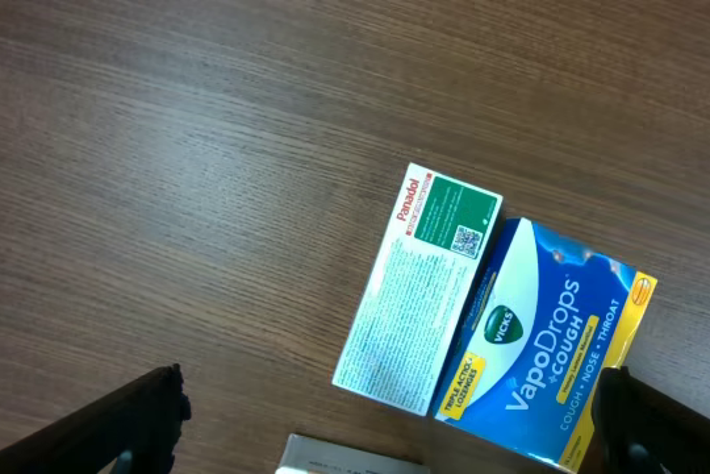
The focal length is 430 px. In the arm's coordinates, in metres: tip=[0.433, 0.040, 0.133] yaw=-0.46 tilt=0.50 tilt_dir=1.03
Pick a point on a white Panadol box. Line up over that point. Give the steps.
White Panadol box: at (417, 285)
Spot straight below the gripper: (377, 315)
Offset right in the image ≈ 0.020 m
Offset up in the image ≈ 0.016 m
Image right, in the arm's axes = (cos(yaw), sin(yaw)) = (cos(-0.46), sin(-0.46)) = (0.896, -0.444)
Image up, in the arm's axes = (-sin(yaw), cos(yaw)) = (0.444, 0.896)
Move = offset right · image right + offset up · image up = 0.020 · (0.896, -0.444) + 0.016 · (0.444, 0.896) = (0.025, 0.005) m
Target = tip + move = (0.433, 0.040) + (0.025, 0.005) = (0.458, 0.045) m
Length of the move = √(0.025² + 0.005²) = 0.025 m
Lined up already (within 0.02 m)? 0.025 ≥ 0.02, so no
